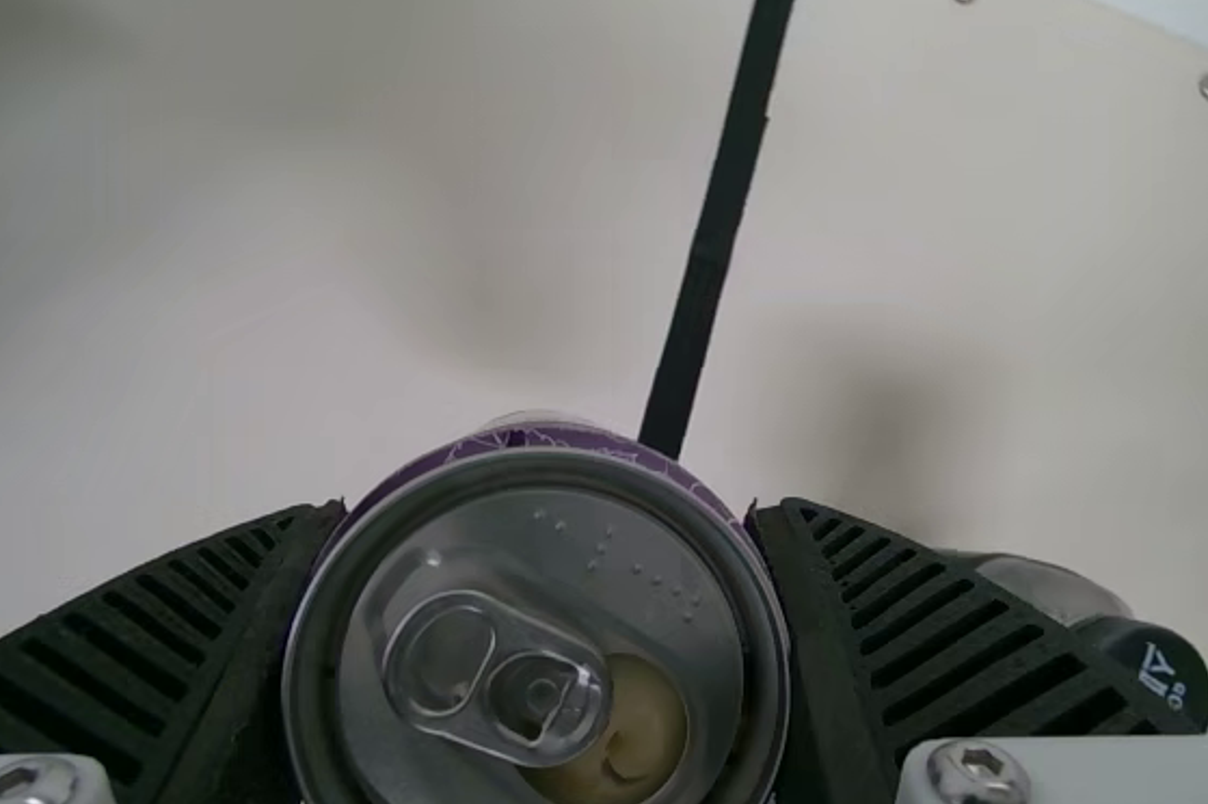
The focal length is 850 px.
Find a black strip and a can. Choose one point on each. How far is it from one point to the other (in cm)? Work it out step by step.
Black strip: at (748, 109), depth ≈ 38.4 cm
Can: at (537, 655), depth ≈ 9.0 cm
Gap in the image plane ≈ 19.6 cm
Depth gap = 38.4 - 9.0 = 29.4 cm
Straight-line distance = √(gap in the image plane² + depth gap²) = √(19.6² + 29.4²) = 35.3 cm
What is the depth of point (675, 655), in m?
0.096
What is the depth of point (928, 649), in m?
0.086
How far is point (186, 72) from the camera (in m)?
0.346
